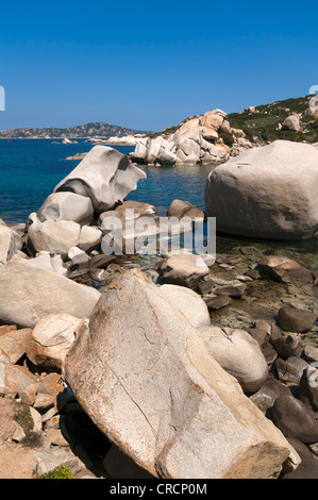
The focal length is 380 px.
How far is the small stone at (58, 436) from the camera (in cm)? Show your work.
Endpoints: (45, 430), (68, 446)
Actual size ≈ 35.3 cm
Size in the image = √((68 − 45)² + (446 − 430)²) = 28 px
Distance = focal length × actual size ÷ size in the image = 380 × 35.3 ÷ 28 = 479.1 cm
